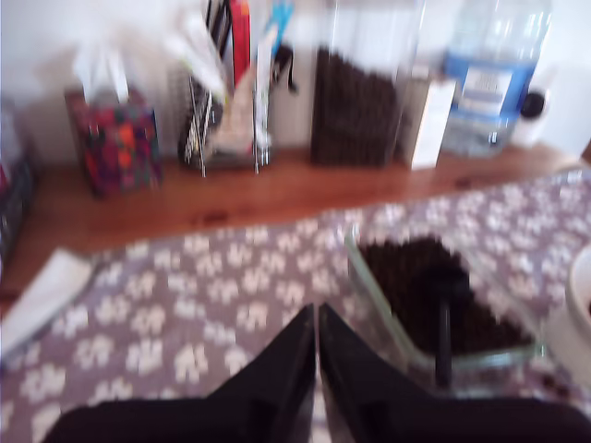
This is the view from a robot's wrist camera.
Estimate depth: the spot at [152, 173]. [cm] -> Depth: 61.5cm.
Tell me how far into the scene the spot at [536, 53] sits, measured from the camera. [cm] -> About 70.9cm.
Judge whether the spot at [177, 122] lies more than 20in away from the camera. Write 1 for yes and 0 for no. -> 1
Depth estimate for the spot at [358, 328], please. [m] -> About 0.405m from the camera.
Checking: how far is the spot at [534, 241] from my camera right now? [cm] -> About 55.1cm.
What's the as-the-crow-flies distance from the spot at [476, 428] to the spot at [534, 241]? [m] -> My estimate is 0.573m.
